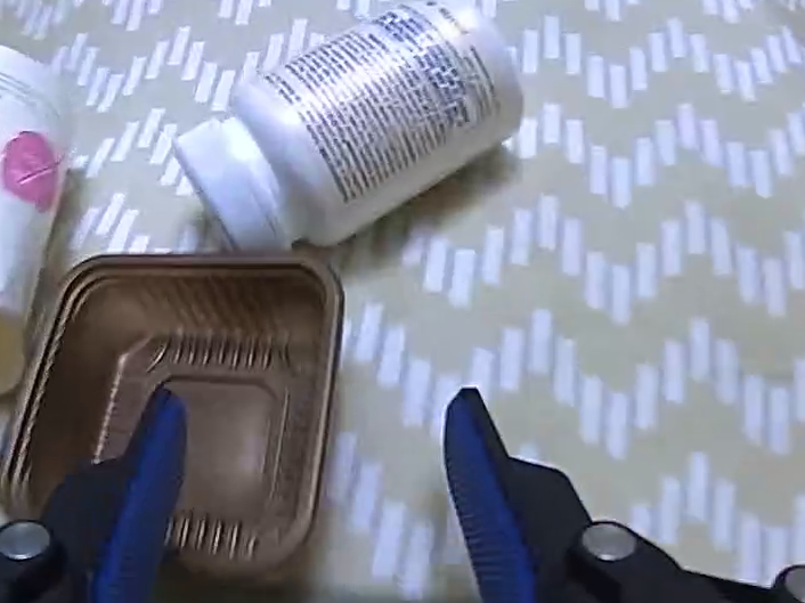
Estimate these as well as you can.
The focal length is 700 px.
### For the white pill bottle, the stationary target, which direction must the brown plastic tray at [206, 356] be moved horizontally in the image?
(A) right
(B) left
A

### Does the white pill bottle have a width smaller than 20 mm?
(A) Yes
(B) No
B

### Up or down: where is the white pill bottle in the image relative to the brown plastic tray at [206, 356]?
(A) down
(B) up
B

